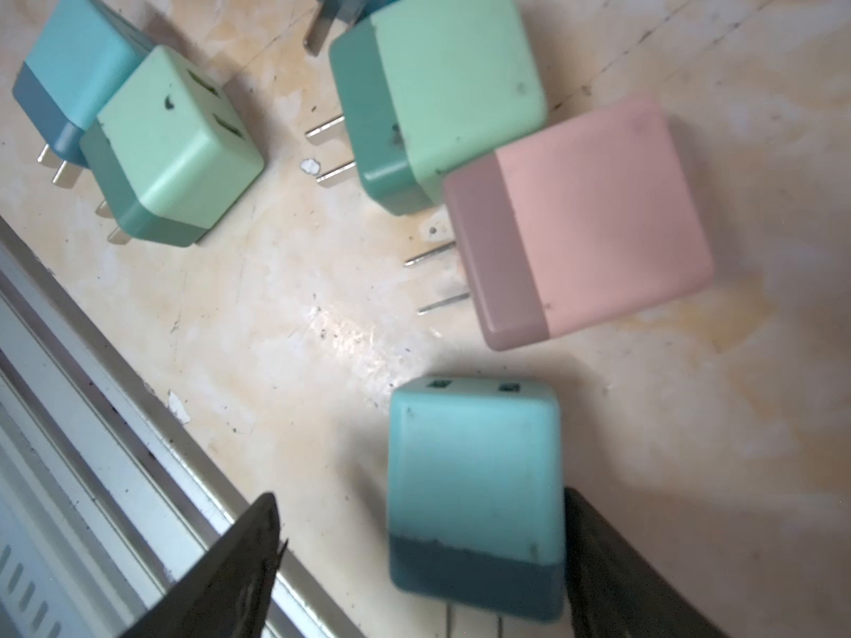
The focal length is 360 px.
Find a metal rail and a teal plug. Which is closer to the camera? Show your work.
Metal rail: pixel (61, 354), depth ≈ 16.5 cm
Teal plug: pixel (476, 474), depth ≈ 8.2 cm
Compare the depths: 8.2 < 16.5
Closer to the camera: teal plug
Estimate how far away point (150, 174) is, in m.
0.109
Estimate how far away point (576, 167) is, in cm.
7.4
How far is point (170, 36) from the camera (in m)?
0.143
